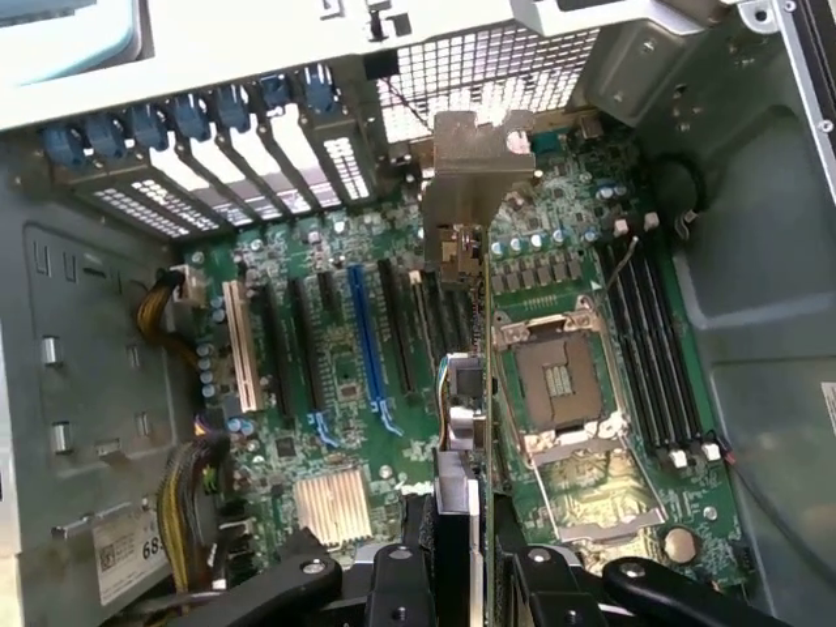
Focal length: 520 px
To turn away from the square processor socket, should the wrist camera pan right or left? Left
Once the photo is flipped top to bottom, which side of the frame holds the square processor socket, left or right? Right
